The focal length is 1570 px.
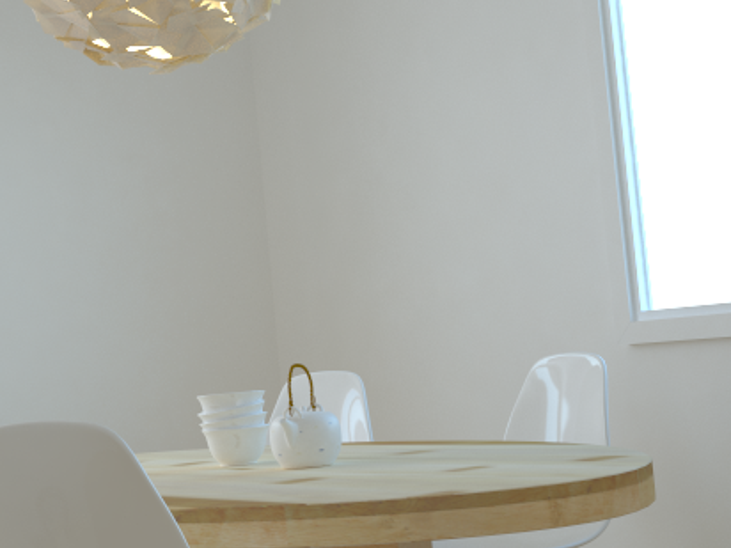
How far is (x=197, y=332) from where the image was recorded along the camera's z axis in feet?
19.6

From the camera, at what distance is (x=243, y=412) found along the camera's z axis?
339 centimetres

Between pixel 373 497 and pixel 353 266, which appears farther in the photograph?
pixel 353 266

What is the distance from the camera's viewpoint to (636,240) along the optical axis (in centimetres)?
459

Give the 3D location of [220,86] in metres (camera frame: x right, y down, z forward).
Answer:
(-0.57, -0.74, 6.13)

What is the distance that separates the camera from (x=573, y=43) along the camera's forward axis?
15.7 feet

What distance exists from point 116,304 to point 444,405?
1.30 meters

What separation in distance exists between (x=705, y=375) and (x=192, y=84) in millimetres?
2506

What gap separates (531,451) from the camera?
310 cm

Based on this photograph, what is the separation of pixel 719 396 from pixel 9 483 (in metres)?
2.76

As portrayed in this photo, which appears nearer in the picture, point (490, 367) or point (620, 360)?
point (620, 360)

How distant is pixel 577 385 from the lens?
388cm

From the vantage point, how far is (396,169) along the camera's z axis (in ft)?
18.1

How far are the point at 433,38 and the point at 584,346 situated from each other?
1216mm

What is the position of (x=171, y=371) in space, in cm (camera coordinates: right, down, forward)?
(-73, 37, 588)

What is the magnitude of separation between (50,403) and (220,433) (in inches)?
92.2

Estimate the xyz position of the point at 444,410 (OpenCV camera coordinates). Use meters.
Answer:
(0.27, 0.46, 5.36)

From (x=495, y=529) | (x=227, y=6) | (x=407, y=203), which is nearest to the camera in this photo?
(x=495, y=529)

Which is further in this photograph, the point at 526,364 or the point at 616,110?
the point at 526,364

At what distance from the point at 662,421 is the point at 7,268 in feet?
7.79

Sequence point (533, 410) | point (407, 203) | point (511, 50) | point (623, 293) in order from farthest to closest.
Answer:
point (407, 203) > point (511, 50) > point (623, 293) > point (533, 410)

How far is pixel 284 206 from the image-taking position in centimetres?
609

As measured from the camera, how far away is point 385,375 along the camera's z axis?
5617mm
